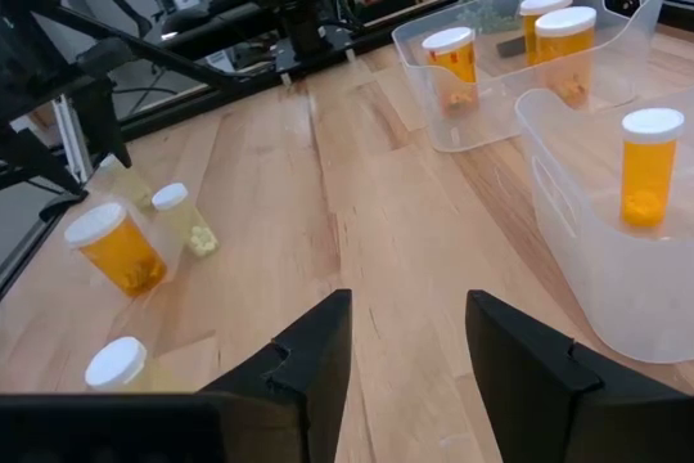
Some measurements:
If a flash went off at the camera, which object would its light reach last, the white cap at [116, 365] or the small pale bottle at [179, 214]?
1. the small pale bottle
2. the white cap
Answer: 1
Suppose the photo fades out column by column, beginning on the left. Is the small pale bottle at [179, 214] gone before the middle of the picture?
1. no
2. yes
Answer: 2
